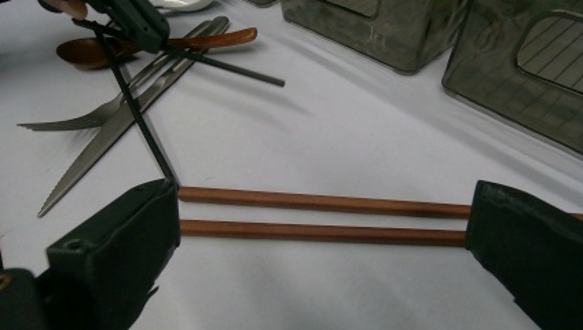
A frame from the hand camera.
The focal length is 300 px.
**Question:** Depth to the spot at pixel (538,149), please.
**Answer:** around 16.3 centimetres

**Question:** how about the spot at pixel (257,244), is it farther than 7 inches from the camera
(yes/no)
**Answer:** no

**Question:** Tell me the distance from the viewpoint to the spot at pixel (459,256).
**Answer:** around 13.2 centimetres

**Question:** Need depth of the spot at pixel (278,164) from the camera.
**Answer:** around 17.6 centimetres

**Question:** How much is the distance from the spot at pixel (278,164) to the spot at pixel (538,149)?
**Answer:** around 14.4 centimetres

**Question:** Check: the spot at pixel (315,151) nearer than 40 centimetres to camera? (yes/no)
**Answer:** yes

